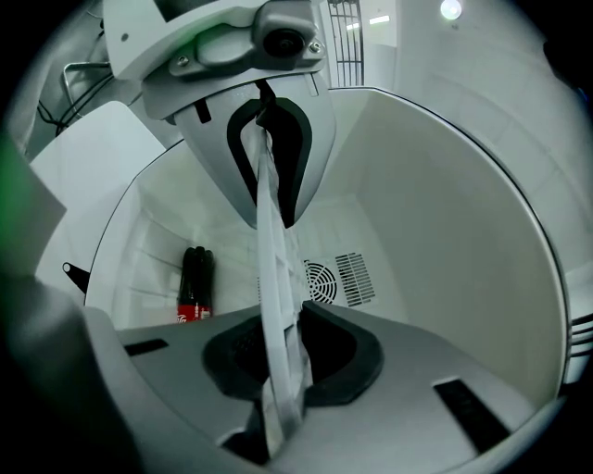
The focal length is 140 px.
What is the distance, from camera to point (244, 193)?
0.086 meters

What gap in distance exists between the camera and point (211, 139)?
6.2 cm

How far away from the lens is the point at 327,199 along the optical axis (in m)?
0.293

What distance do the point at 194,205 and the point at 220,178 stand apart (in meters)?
0.226

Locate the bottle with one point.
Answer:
[195, 287]

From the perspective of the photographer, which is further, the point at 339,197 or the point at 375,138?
the point at 339,197

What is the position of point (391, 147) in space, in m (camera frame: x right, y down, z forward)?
(0.117, -0.108, 0.135)

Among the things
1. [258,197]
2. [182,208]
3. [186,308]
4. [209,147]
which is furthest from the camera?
[182,208]

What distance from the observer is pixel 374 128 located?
0.482 feet

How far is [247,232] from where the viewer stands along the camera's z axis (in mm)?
299

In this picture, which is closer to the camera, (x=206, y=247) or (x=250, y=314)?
(x=250, y=314)

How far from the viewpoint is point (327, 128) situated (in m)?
0.080

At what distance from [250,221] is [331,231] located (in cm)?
19.4

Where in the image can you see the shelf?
[276,305]

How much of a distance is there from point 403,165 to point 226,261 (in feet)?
1.109

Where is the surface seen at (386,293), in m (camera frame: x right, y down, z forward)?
(0.149, 0.097, 0.196)

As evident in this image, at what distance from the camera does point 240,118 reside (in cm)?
6.2

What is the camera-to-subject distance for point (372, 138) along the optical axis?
0.160 meters

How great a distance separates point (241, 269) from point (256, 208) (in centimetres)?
20.8
